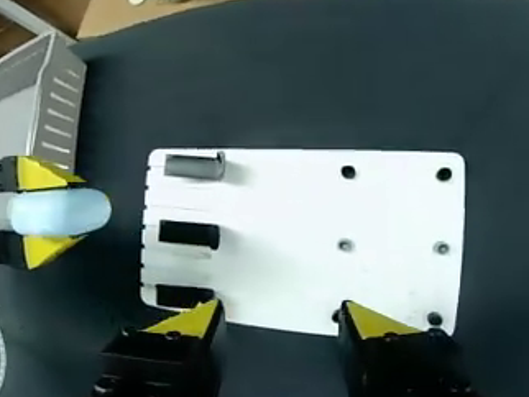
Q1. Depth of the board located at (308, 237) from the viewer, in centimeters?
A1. Looks like 28.8 cm.

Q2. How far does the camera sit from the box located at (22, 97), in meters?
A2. Maybe 0.439 m.

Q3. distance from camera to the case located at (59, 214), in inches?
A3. Roughly 5.5 in from the viewpoint.

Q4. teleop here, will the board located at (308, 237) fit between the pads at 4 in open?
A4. No.

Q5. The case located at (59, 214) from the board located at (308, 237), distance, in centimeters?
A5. Somewhere around 19.8 cm.

